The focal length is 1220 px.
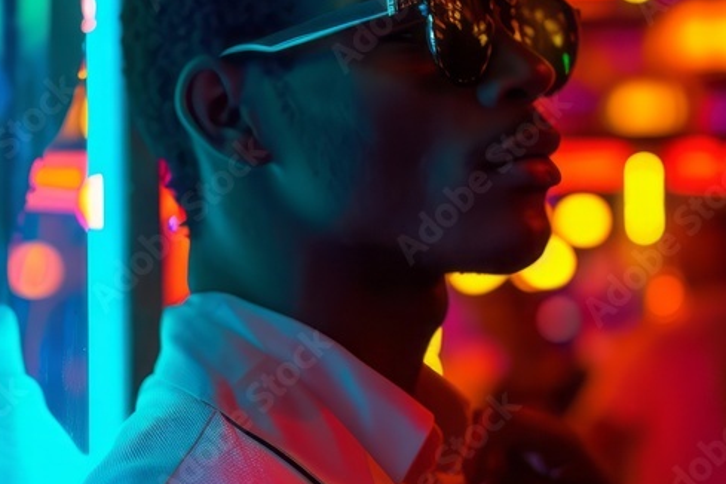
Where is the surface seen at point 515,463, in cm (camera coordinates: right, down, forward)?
(22, 31, 174)

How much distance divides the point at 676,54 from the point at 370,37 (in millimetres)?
5301

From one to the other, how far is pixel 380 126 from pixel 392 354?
0.27 m

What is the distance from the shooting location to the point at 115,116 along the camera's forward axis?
1.95 m

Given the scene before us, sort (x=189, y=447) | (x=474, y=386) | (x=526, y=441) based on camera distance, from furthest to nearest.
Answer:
(x=474, y=386)
(x=526, y=441)
(x=189, y=447)

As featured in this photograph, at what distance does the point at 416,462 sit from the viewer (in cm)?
131

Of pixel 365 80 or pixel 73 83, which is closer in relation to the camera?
pixel 365 80

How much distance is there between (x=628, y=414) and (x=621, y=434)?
64mm

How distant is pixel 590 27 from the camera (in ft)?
25.8

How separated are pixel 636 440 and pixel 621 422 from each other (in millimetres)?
68

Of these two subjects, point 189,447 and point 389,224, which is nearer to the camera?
point 189,447

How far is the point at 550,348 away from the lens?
808 centimetres

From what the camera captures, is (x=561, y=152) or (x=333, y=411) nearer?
(x=333, y=411)

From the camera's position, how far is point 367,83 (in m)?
1.33

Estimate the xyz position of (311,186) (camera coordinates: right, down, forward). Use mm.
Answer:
(-58, -62, 1357)

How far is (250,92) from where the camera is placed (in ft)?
4.57

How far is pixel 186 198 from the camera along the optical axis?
4.98 feet

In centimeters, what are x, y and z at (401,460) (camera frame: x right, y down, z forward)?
(4, 23, 129)

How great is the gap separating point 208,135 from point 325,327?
0.87ft

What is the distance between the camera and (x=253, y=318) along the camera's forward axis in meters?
1.29

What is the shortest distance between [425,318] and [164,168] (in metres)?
0.92

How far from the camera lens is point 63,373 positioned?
1810 mm

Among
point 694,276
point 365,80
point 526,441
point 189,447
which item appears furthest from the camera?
point 694,276
